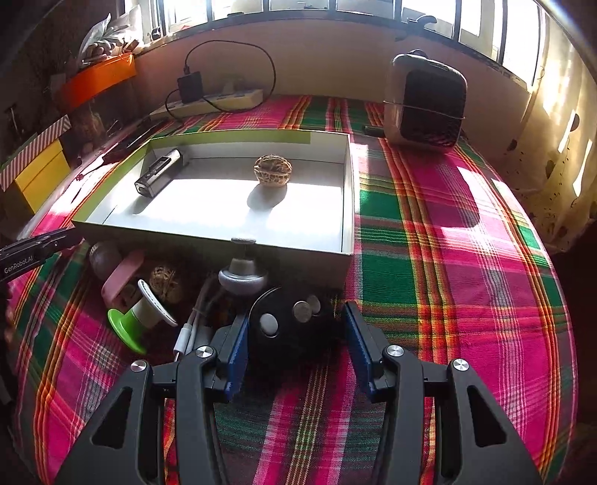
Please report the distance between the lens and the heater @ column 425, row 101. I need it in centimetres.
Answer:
20.2 centimetres.
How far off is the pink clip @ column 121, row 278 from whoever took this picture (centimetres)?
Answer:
11.5 centimetres.
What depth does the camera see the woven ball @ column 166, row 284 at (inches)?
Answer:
I'd estimate 4.4 inches.
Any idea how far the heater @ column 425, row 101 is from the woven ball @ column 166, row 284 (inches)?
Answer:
My estimate is 12.5 inches.
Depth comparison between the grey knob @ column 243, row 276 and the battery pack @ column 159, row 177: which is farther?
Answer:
The battery pack is the more distant one.
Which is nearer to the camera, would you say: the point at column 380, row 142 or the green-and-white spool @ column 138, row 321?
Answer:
Should be the green-and-white spool @ column 138, row 321.
